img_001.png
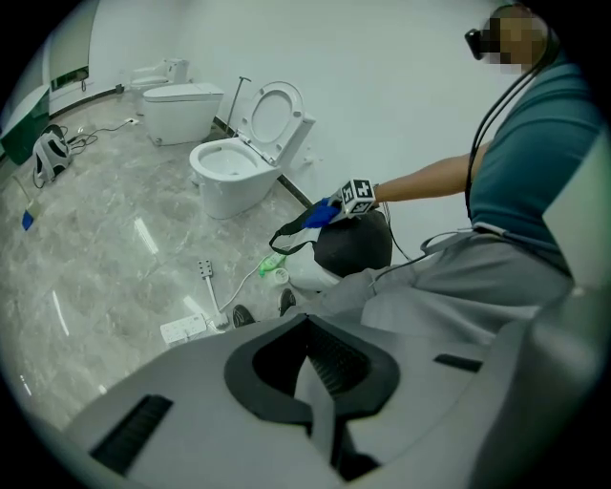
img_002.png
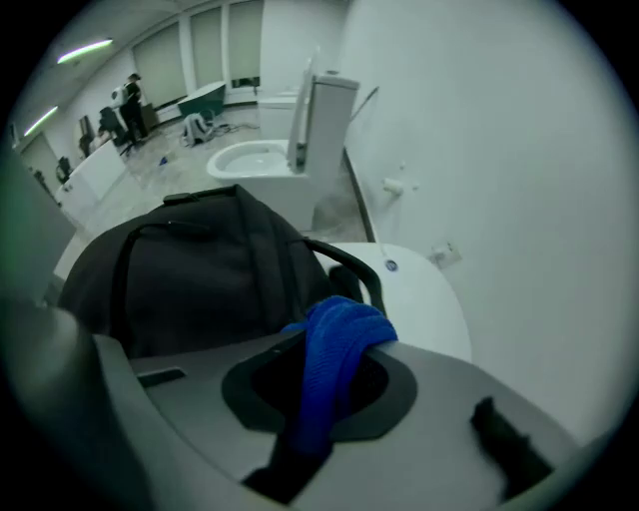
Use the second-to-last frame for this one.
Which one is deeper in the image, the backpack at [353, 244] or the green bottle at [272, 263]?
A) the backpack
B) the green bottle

B

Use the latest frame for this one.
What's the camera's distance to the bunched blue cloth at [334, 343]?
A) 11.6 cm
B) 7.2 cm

B

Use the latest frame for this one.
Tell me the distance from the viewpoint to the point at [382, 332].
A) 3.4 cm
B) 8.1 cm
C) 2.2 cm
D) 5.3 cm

B

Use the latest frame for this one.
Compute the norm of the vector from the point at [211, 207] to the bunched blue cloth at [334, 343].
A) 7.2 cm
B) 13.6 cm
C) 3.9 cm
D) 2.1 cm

B

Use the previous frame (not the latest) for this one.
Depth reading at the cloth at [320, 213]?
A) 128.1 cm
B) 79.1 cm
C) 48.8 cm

C

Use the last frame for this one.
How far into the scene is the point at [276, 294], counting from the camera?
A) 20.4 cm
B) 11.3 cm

B

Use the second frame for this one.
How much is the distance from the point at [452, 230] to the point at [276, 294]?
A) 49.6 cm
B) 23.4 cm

A

